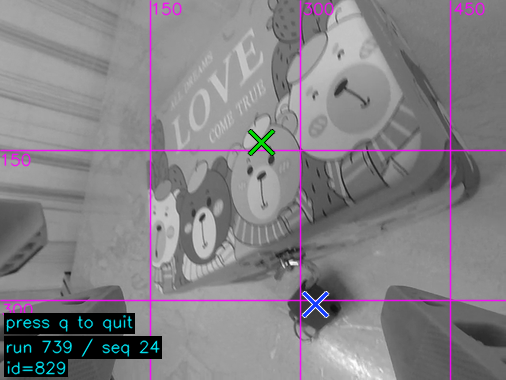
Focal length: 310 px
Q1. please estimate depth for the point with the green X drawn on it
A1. 0.136m

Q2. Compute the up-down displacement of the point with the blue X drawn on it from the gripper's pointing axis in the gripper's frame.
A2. 0.058m down

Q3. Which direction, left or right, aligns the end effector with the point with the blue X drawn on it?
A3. right

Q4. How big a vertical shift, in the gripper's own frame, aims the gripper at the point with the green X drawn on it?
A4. 0.029m up

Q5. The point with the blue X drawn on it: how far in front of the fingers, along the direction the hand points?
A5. 0.052m

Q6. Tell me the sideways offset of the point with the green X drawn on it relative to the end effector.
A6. 0.003m right

